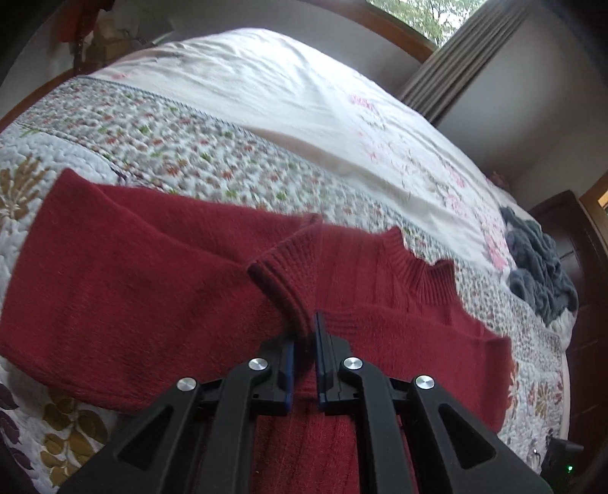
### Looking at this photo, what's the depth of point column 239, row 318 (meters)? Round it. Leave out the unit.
0.15

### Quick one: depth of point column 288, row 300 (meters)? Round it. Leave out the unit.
0.10

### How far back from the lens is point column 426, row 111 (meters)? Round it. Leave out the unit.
1.13

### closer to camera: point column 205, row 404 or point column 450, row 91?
point column 205, row 404

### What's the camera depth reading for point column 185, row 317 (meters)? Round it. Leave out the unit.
0.14

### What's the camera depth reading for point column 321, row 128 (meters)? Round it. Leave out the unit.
0.38

